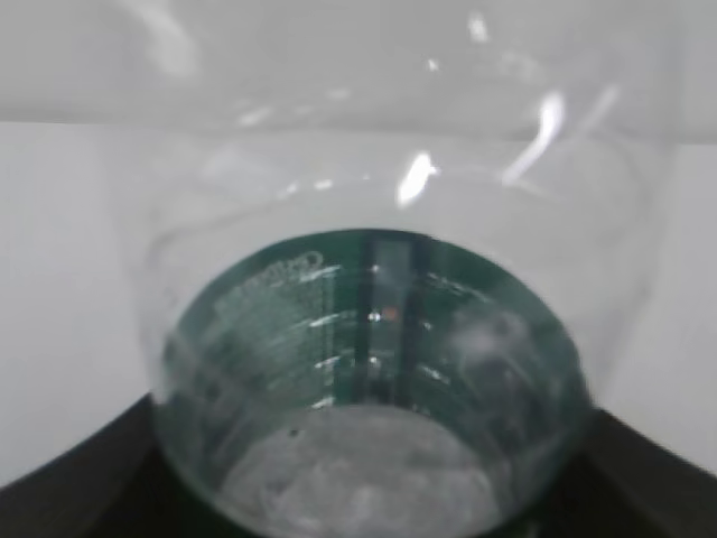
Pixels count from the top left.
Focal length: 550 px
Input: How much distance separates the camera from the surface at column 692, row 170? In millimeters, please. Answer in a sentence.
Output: Looking through the camera, the surface at column 692, row 170 is about 298 mm away.
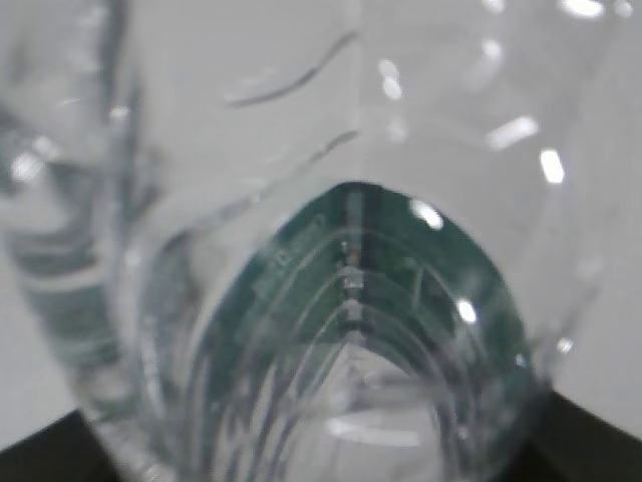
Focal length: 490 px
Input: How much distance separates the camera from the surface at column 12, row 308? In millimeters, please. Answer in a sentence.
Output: Looking through the camera, the surface at column 12, row 308 is about 277 mm away.
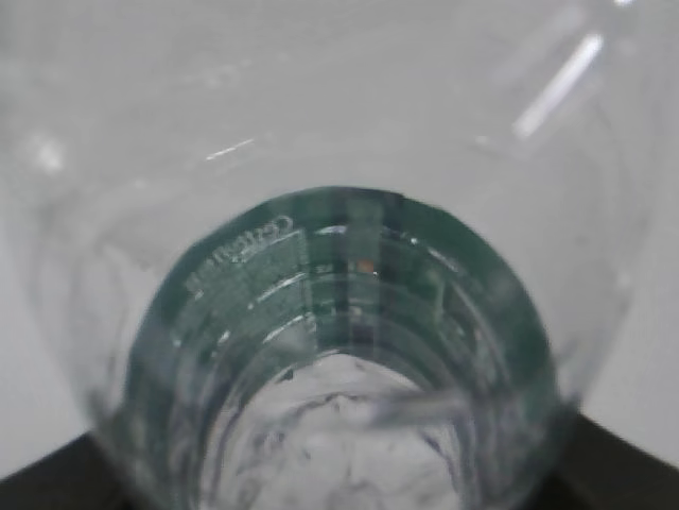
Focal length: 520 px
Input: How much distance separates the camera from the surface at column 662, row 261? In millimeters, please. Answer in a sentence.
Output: Looking through the camera, the surface at column 662, row 261 is about 393 mm away.
